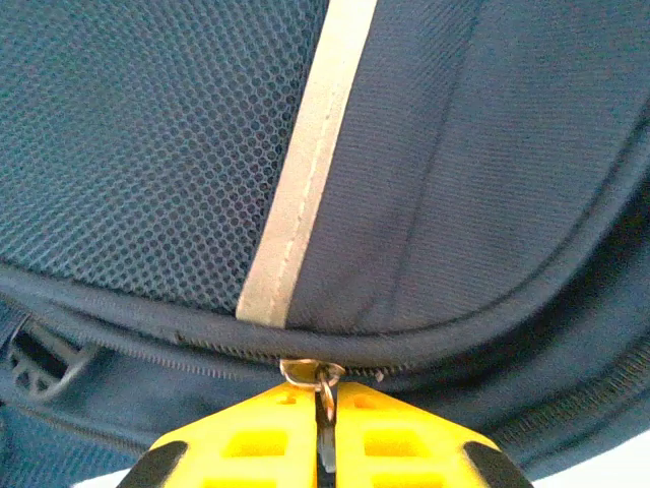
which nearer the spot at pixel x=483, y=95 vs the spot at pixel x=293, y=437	the spot at pixel x=293, y=437
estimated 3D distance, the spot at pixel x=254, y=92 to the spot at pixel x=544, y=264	7.6 centimeters
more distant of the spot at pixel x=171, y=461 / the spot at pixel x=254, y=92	the spot at pixel x=254, y=92
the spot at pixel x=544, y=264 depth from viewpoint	9.0 centimeters
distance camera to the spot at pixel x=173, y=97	8.7 centimeters
